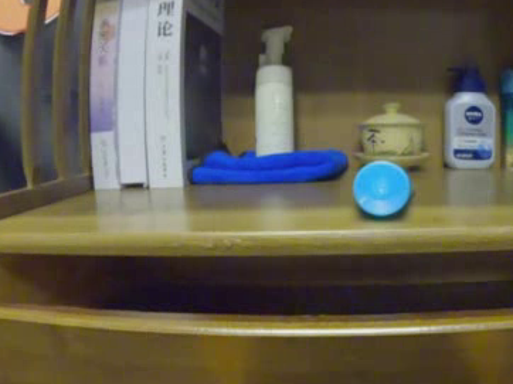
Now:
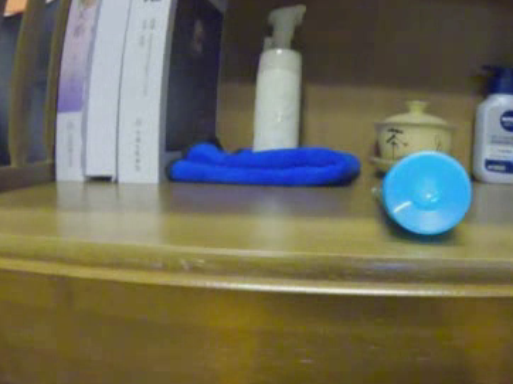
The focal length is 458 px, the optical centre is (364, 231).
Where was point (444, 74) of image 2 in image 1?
[416, 75]
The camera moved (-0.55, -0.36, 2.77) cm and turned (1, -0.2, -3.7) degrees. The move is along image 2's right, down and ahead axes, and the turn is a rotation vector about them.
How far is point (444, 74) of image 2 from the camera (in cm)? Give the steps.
Same point in image 1: (416, 75)
Lens distortion: too large to triangulate
Estimated depth ≈ 51.1 cm
